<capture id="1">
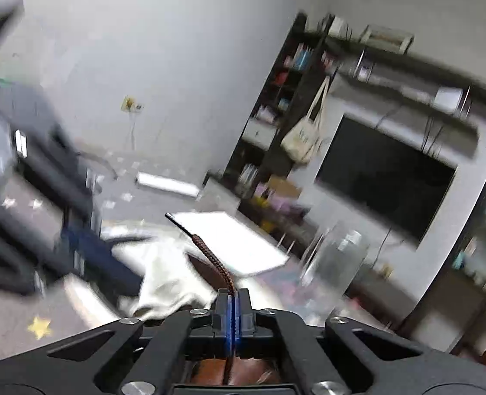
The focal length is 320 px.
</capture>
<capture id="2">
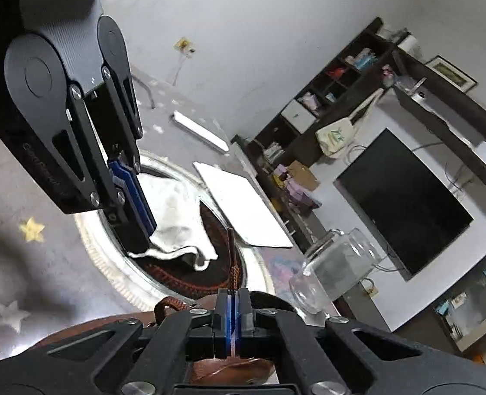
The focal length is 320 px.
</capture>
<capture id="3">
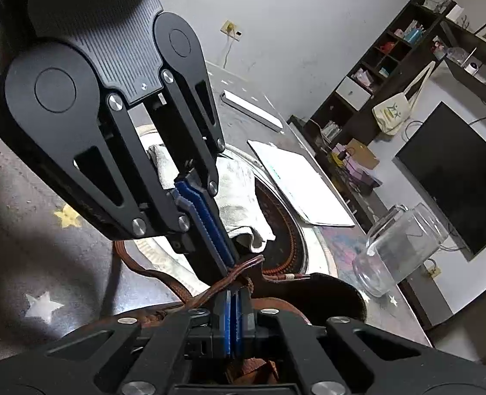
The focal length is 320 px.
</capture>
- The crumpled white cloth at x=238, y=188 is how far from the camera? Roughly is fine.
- 41cm
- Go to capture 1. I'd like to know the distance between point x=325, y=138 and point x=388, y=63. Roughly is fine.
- 86cm
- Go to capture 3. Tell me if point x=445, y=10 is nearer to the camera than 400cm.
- yep
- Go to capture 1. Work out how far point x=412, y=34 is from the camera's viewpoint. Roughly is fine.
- 208cm
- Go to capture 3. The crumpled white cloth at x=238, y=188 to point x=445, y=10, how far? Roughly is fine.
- 265cm
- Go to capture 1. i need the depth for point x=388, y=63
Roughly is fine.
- 226cm
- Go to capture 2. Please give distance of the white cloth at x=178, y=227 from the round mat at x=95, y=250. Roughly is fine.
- 12cm
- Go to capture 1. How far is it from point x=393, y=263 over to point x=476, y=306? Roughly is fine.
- 75cm
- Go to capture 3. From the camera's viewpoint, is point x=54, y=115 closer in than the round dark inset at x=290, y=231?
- yep
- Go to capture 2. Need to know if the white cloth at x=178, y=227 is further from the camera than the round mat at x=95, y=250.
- yep
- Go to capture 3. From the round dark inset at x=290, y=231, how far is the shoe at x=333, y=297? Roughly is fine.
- 20cm
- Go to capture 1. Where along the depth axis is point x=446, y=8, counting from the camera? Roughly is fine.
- 187cm
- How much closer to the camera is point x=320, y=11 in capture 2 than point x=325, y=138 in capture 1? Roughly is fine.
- 50cm
